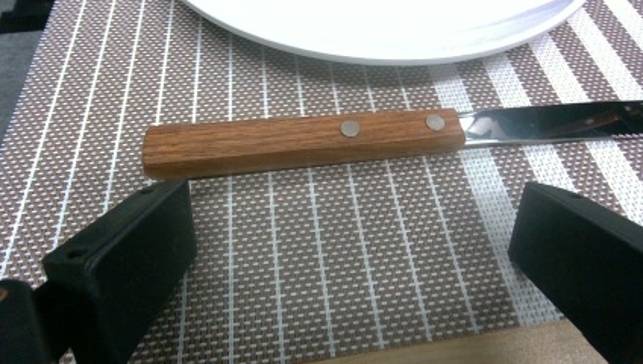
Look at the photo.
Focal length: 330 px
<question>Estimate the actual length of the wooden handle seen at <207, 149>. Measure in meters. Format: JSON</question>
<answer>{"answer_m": 0.095}</answer>
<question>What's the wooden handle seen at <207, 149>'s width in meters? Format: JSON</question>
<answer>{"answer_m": 0.014}</answer>
